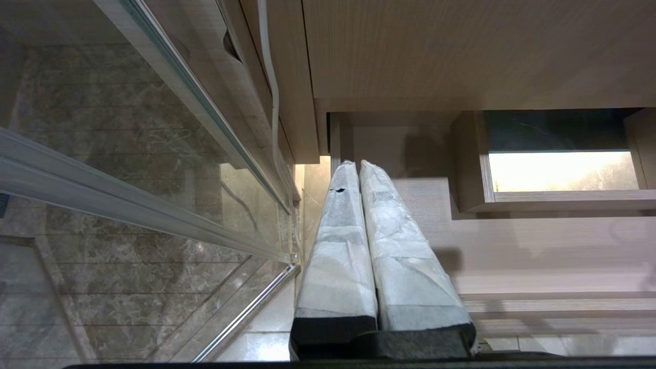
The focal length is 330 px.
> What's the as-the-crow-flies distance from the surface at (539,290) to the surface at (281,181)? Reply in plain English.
The actual distance between the surface at (539,290) and the surface at (281,181) is close to 0.534 m.
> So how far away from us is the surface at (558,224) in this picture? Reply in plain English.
The z-distance from the camera to the surface at (558,224) is 0.648 m.
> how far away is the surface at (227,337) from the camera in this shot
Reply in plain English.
The surface at (227,337) sits 0.782 m from the camera.
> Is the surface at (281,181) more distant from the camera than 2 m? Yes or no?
no
